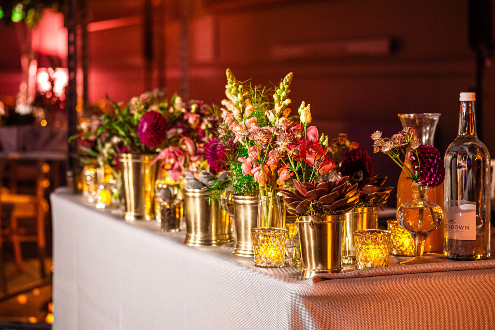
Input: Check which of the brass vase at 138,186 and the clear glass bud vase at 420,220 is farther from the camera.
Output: the brass vase
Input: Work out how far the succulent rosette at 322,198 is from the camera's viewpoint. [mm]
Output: 1361 millimeters
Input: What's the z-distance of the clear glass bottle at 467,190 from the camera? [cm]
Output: 145.3 centimeters
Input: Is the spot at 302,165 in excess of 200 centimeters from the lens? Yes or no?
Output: no
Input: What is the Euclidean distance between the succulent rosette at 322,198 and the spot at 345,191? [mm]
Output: 44 millimeters
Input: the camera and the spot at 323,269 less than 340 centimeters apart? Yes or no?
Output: yes
